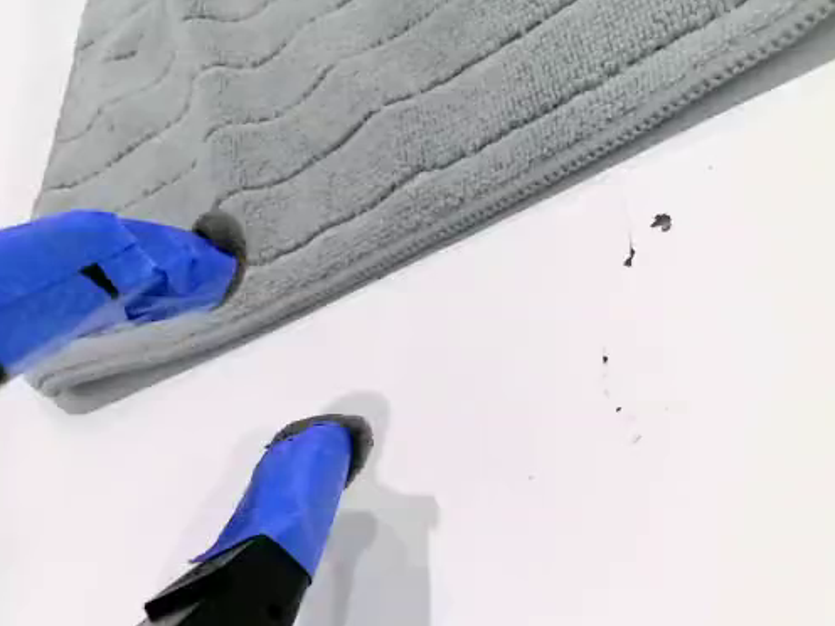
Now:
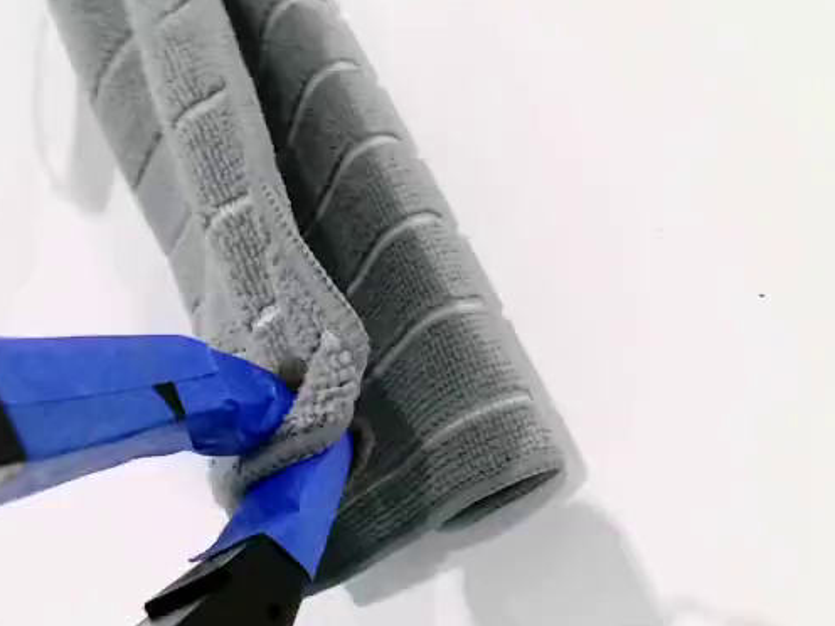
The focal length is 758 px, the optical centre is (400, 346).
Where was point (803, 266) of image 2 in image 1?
[419, 265]
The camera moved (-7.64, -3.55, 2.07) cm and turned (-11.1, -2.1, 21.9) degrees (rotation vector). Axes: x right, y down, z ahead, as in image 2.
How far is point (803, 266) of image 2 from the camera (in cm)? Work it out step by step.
Match in image 1: (419, 265)
Lens distortion: small
Corrected for the turn = (419, 265) rotated by (11.1, 2.1, -21.9) degrees = (386, 108)
Parallax in x = 386 - 803 = -417 px
Pixels from centre = 386 - 400 = -14 px
Depth = (focal length * move right - pixels from centre * move ahead) / parallax = (758 * (-7.64) - (-14) * 2.07) / (-417) = (-5791.12 - (-28.98)) / (-417) = -5762.14 / (-417) = 13.8 cm
